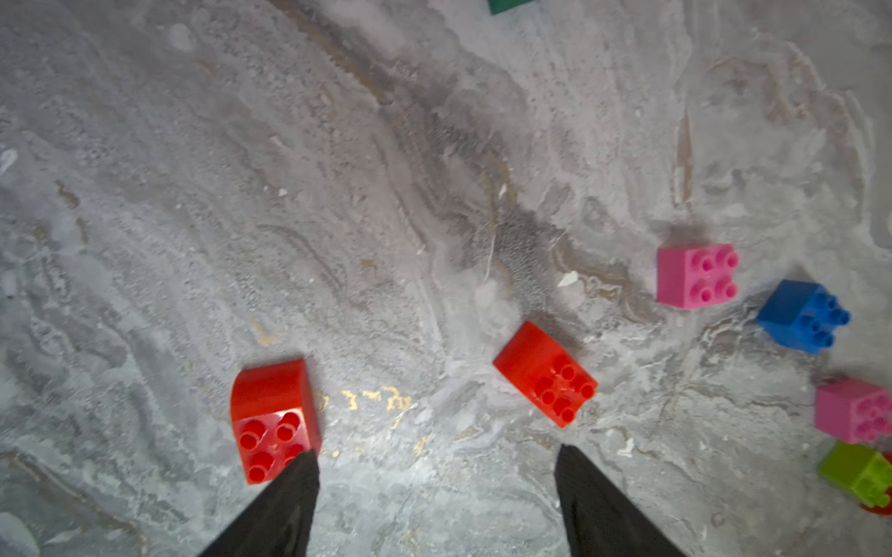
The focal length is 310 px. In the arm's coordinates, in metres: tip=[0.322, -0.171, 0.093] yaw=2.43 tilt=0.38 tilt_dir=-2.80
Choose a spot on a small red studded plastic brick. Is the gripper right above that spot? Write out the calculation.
Small red studded plastic brick: at (534, 362)
Going straight down, the gripper lands at: (410, 362)
Offset right in the image ≈ 0.063 m
Offset up in the image ≈ 0.002 m
Image right, in the arm's axes = (cos(yaw), sin(yaw)) = (cos(2.43), sin(2.43)) = (-0.757, 0.653)
Image up, in the arm's axes = (-sin(yaw), cos(yaw)) = (-0.653, -0.757)
Move = offset right * image right + offset up * image up = 0.063 * (-0.757, 0.653) + 0.002 * (-0.653, -0.757) = (-0.049, 0.040) m
Goal = tip + move = (0.322, -0.171) + (-0.049, 0.040) = (0.273, -0.131) m
Distance to move = sqrt((-0.049)^2 + 0.040^2) = 0.063 m
Lined up (within 0.02 m)? 0.063 >= 0.02, so no
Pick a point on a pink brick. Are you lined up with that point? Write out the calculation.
Pink brick: at (695, 271)
Going straight down, the gripper lands at: (410, 362)
Offset right in the image ≈ 0.155 m
Offset up in the image ≈ 0.045 m
Image right, in the arm's axes = (cos(yaw), sin(yaw)) = (cos(2.43), sin(2.43)) = (-0.757, 0.653)
Image up, in the arm's axes = (-sin(yaw), cos(yaw)) = (-0.653, -0.757)
Move = offset right * image right + offset up * image up = 0.155 * (-0.757, 0.653) + 0.045 * (-0.653, -0.757) = (-0.147, 0.067) m
Goal = tip + move = (0.322, -0.171) + (-0.147, 0.067) = (0.175, -0.104) m
Distance to move = sqrt((-0.147)^2 + 0.067^2) = 0.162 m
Lined up (within 0.02 m)? 0.162 >= 0.02, so no
